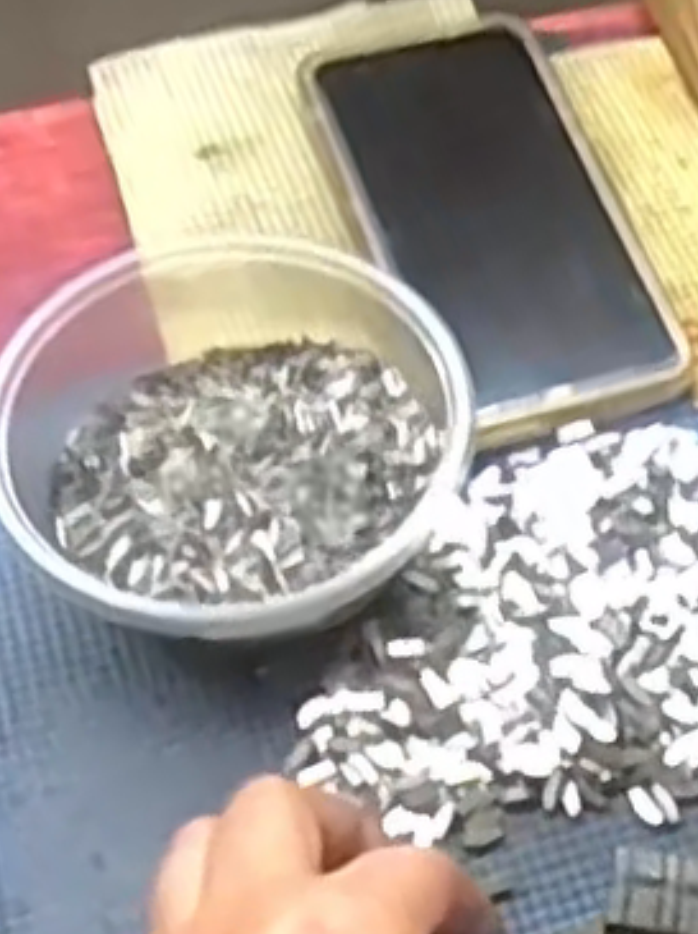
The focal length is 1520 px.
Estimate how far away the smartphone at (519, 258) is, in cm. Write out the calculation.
Opposite edges: (396, 36), (588, 418)
Physical size across the view: about 12.6 cm
Size in the image = sqrt((588 - 396)^2 + (418 - 36)^2) = 428 px
Distance = focal length * physical size / size in the image = 1520 * 12.6 / 428 = 44.7 cm
